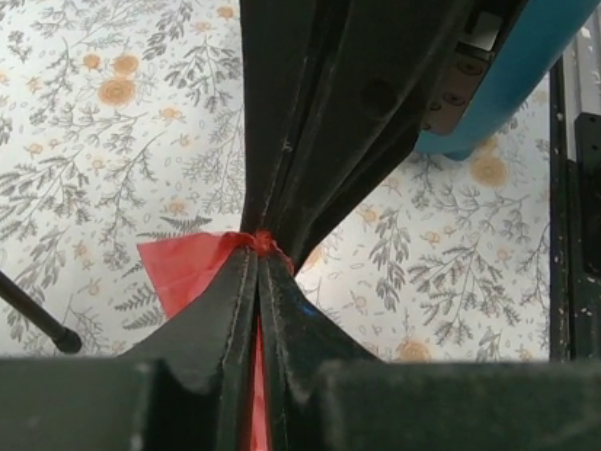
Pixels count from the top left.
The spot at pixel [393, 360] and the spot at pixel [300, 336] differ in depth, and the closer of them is the spot at pixel [300, 336].
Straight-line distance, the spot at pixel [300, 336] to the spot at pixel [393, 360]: 42.7 cm.
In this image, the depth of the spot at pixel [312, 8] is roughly 11.7 cm.
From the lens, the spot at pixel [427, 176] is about 59.1 cm away.
